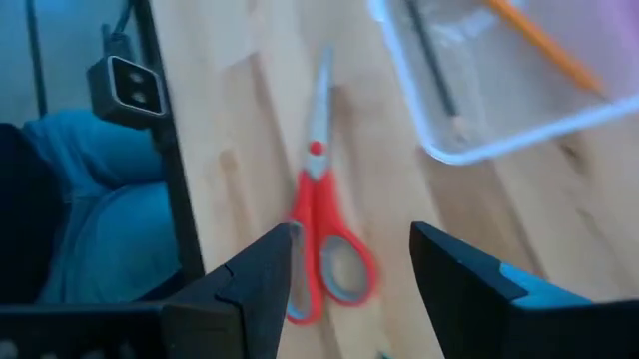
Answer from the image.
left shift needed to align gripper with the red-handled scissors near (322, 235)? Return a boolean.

true

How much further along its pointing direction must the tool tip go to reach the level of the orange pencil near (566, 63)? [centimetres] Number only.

10.2

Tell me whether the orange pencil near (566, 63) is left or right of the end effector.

right

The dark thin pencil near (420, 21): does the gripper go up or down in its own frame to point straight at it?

up

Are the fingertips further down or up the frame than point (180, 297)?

up

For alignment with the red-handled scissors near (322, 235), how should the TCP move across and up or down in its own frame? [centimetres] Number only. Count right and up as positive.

-1.2, -5.6

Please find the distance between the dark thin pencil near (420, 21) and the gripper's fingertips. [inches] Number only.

6.8

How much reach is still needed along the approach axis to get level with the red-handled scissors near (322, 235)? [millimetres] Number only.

96

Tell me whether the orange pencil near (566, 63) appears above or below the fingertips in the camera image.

above

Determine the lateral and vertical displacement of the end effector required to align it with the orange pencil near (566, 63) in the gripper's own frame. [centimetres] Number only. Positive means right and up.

12.9, 5.4

